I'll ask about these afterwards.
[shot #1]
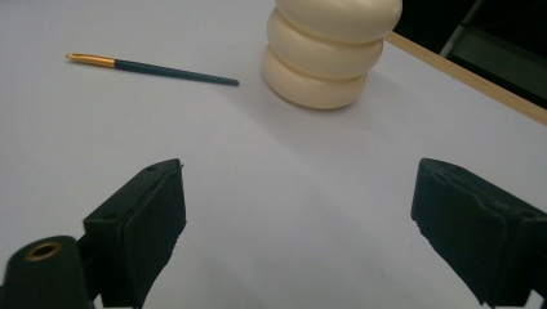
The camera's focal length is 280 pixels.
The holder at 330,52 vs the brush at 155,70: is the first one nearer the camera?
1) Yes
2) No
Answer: 1) Yes
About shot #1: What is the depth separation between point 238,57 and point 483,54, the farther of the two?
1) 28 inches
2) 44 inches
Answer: 2) 44 inches
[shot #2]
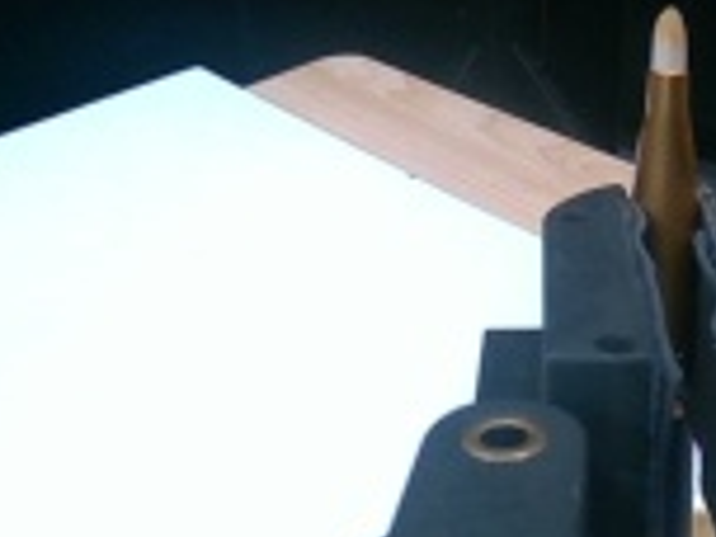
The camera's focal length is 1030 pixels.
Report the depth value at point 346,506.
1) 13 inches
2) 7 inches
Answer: 1) 13 inches
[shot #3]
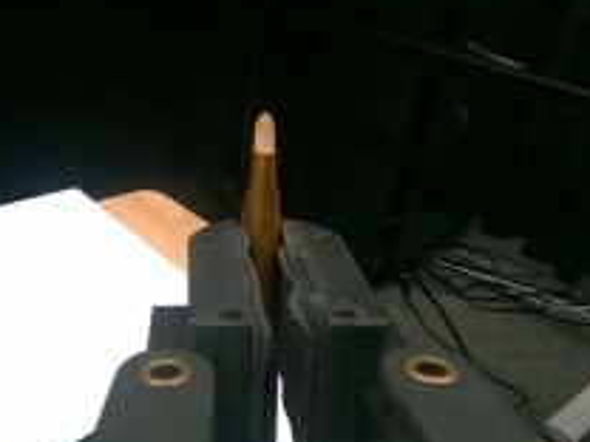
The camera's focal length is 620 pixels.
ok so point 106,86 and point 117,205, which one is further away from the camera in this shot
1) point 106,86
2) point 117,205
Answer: 1) point 106,86
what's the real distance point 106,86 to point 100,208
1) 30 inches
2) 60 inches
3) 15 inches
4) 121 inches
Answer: 1) 30 inches
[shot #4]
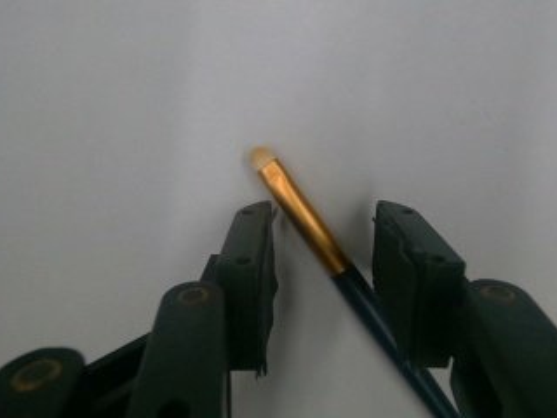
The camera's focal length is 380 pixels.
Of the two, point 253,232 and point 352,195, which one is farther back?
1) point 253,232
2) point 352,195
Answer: 2) point 352,195
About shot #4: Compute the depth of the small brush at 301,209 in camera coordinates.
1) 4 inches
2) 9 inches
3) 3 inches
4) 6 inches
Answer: 1) 4 inches
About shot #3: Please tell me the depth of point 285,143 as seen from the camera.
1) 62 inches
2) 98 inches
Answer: 1) 62 inches
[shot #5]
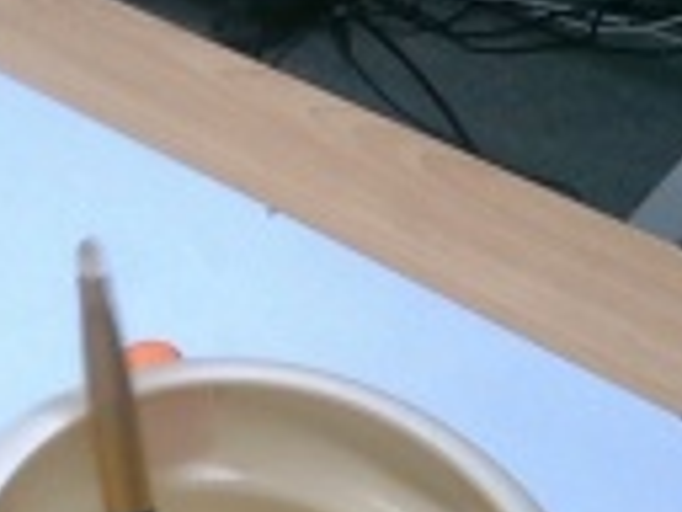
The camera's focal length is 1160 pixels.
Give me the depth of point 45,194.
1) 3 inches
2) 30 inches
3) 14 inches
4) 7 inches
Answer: 3) 14 inches
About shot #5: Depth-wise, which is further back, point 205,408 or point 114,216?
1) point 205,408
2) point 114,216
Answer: 2) point 114,216
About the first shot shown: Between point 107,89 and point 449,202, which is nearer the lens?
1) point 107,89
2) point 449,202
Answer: 2) point 449,202
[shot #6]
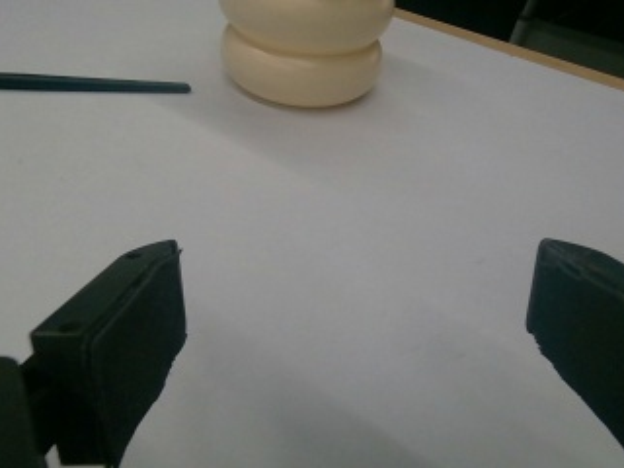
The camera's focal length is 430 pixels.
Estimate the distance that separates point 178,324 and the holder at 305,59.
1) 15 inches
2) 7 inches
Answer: 2) 7 inches
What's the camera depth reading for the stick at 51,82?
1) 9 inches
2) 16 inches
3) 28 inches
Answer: 1) 9 inches
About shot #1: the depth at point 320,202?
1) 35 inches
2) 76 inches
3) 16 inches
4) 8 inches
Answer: 4) 8 inches
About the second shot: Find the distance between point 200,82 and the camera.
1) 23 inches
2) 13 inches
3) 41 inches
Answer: 1) 23 inches
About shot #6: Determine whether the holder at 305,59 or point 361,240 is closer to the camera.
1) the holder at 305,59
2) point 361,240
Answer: 2) point 361,240
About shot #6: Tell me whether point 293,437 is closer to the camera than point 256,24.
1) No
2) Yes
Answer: 2) Yes
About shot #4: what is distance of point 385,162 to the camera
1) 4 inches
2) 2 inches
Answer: 1) 4 inches
